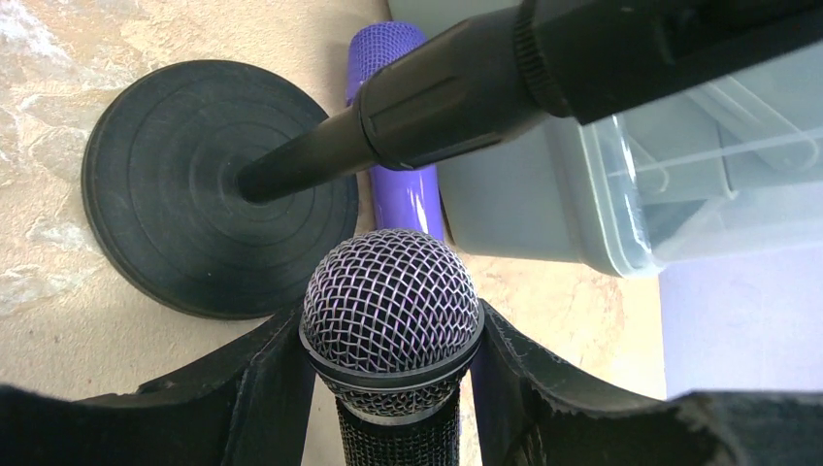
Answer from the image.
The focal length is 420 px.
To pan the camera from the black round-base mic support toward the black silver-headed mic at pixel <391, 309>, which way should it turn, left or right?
Right
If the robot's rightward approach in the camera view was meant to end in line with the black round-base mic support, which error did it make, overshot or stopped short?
Overshot
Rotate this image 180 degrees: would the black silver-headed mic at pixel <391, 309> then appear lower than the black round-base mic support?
No
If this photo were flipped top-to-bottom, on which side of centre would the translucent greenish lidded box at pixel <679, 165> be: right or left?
Right
